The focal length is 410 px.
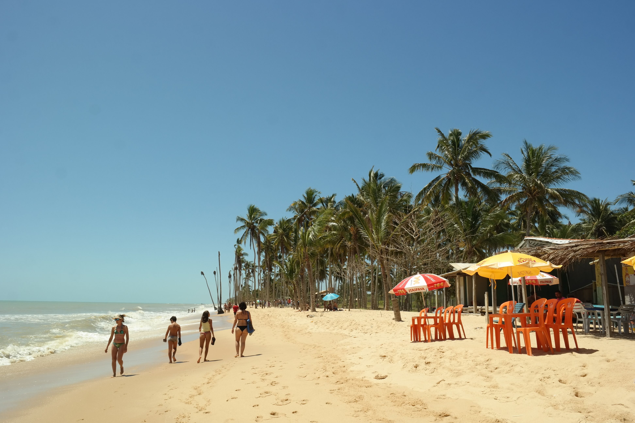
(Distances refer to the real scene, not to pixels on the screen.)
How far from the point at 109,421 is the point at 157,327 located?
24.9 m

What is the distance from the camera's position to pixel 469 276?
23703 mm

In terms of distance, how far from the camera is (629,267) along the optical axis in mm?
13930

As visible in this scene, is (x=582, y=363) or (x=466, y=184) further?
(x=466, y=184)

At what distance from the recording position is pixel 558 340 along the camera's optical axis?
6.92 m

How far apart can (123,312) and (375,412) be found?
2634 inches

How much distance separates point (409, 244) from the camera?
28.1 meters

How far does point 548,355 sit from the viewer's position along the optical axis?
6.54m

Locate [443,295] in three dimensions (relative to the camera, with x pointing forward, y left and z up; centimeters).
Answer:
(2603, -802, -536)

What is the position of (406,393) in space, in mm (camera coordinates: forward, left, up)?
(5797, -1258, -2584)

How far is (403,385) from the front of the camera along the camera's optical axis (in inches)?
247

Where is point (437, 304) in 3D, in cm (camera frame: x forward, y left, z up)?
(2773, -815, -629)

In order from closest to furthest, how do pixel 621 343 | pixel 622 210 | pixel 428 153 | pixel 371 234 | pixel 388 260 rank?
pixel 621 343
pixel 371 234
pixel 388 260
pixel 428 153
pixel 622 210

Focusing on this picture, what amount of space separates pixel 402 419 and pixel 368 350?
4530 mm

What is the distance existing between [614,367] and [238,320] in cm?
776

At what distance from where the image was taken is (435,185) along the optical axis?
29.1 m

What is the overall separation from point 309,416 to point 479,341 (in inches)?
201

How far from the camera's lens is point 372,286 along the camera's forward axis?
2989cm

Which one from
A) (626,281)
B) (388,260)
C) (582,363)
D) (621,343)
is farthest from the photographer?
(388,260)

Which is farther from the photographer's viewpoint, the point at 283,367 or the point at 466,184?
the point at 466,184

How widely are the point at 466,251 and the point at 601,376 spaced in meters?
23.5

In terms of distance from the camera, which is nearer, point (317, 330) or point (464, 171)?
point (317, 330)

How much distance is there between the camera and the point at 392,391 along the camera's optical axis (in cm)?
594
